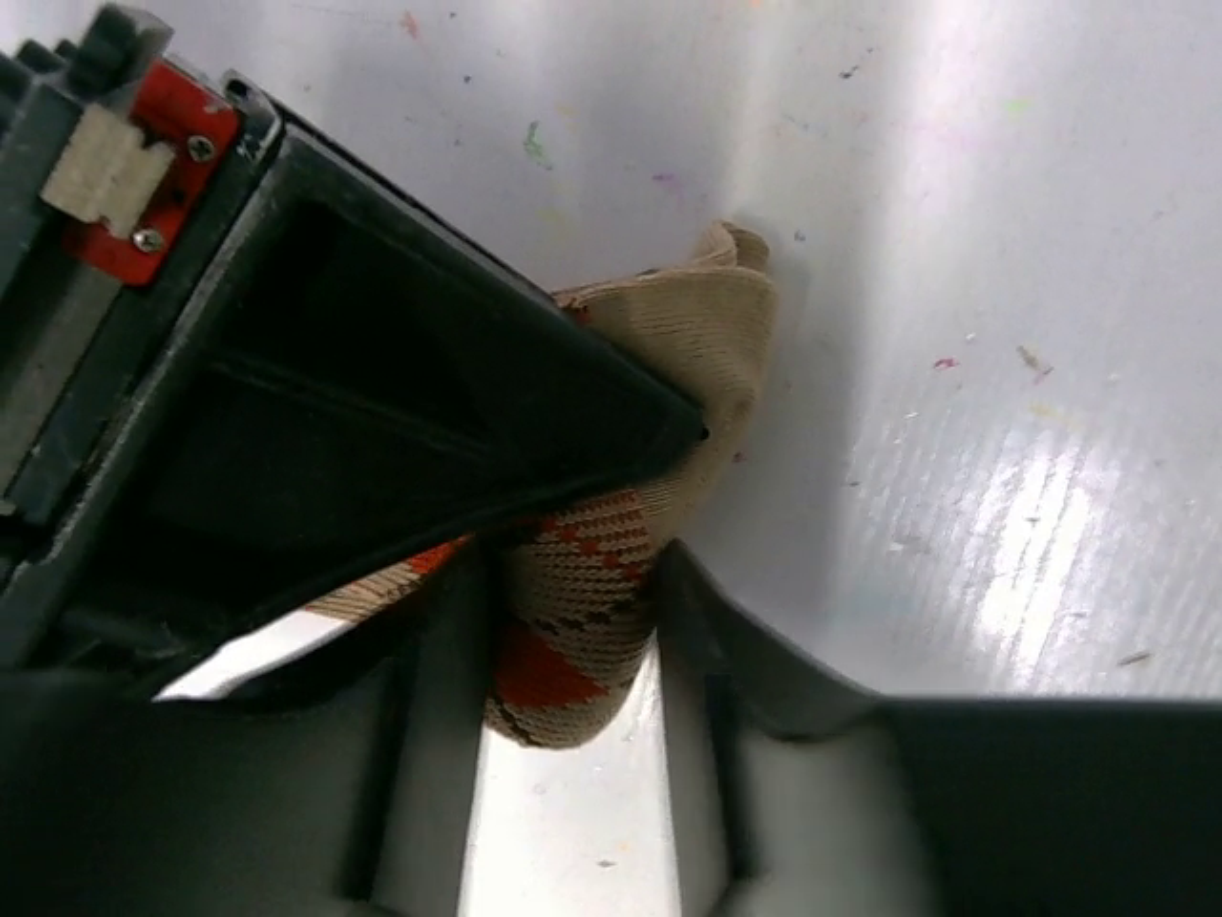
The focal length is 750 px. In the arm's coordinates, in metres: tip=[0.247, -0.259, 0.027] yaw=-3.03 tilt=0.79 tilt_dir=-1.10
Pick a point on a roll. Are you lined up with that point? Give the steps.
Roll: at (573, 650)
Spot straight below the gripper: (578, 552)
Gap right in the image ≈ 0.006 m
Gap up in the image ≈ -0.014 m
Image right, in the arm's axes = (cos(yaw), sin(yaw)) = (cos(-3.03), sin(-3.03)) = (-0.994, -0.111)
Image up, in the arm's axes = (-sin(yaw), cos(yaw)) = (0.111, -0.994)
Move = gap right * image right + gap up * image up = 0.006 * (-0.994, -0.111) + (-0.014) * (0.111, -0.994) = (-0.008, 0.013) m
Target = tip + move = (0.247, -0.259) + (-0.008, 0.013) = (0.239, -0.246) m
Length of the move = sqrt((-0.008)^2 + 0.013^2) = 0.015 m
Lined up (within 0.02 m)? 0.015 < 0.02, so yes
